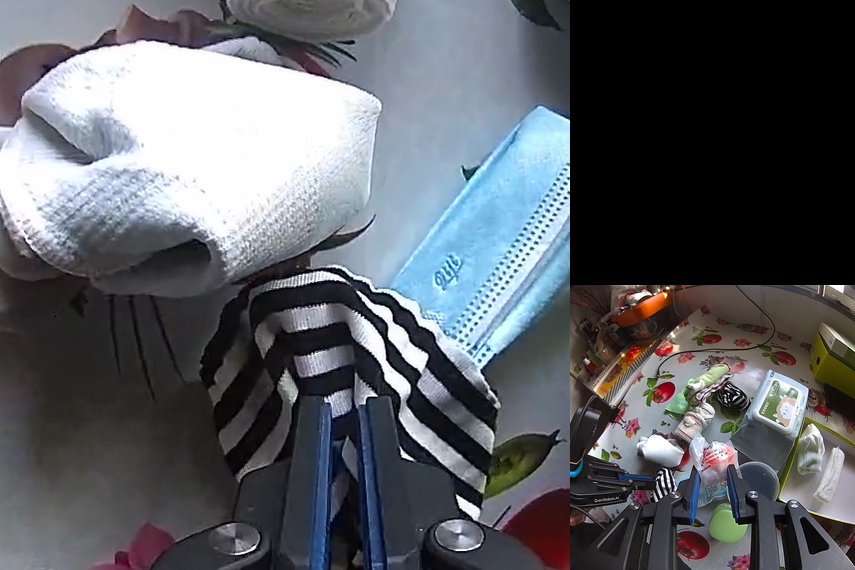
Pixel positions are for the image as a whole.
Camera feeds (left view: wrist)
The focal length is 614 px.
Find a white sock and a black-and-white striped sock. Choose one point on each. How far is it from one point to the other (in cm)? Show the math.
White sock: pixel (182, 179), depth: about 9.3 cm
Black-and-white striped sock: pixel (342, 360), depth: about 12.3 cm
Gap in the image plane: about 4.1 cm
Depth gap = 12.3 - 9.3 = 3.0 cm
Straight-line distance = sqrt(gap in the image plane^2 + depth gap^2) = sqrt(4.1^2 + 3.0^2) = 5.1 cm
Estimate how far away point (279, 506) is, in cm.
8.6
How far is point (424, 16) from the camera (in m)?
0.181
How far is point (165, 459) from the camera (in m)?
0.148
